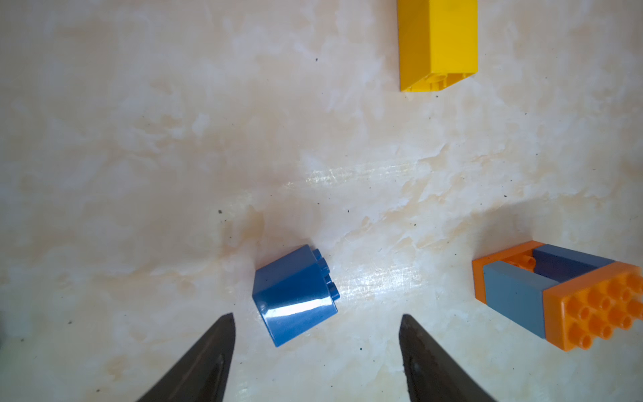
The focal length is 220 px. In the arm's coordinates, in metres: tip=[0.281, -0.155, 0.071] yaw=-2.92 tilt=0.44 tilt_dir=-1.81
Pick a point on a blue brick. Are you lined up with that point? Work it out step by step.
Blue brick: at (293, 296)
Spot straight below the gripper: (306, 292)
Offset right in the image ≈ -0.007 m
Offset up in the image ≈ -0.001 m
Image right, in the arm's axes = (cos(yaw), sin(yaw)) = (cos(-2.92), sin(-2.92)) = (-0.976, -0.220)
Image up, in the arm's axes = (-sin(yaw), cos(yaw)) = (0.220, -0.976)
Move = offset right × image right + offset up × image up = -0.007 × (-0.976, -0.220) + (-0.001) × (0.220, -0.976) = (0.007, 0.003) m
Goal = tip + move = (0.281, -0.155) + (0.007, 0.003) = (0.288, -0.152) m
Distance to move = √(0.007² + 0.003²) = 0.008 m
Lined up (within 0.02 m)? 0.008 < 0.02, so yes
